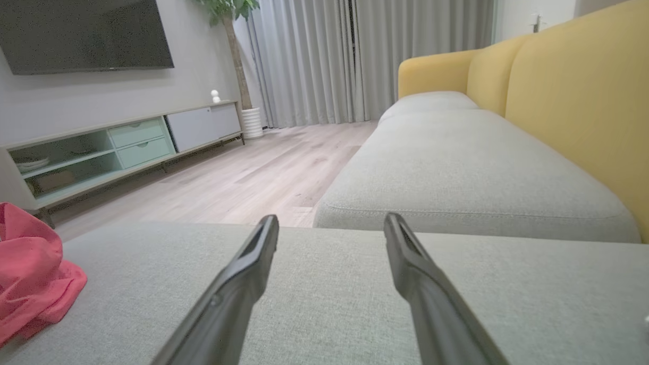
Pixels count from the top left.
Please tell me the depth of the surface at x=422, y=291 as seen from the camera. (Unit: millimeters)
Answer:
70 mm.
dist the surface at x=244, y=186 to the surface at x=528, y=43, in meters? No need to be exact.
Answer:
It comes to 1.61 m.
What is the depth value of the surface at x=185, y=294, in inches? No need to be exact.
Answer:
Roughly 10 in from the viewpoint.
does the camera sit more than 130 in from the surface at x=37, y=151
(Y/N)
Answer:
N
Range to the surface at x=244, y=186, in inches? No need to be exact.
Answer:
Looks like 67 in.
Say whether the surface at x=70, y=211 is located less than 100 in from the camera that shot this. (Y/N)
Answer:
Y
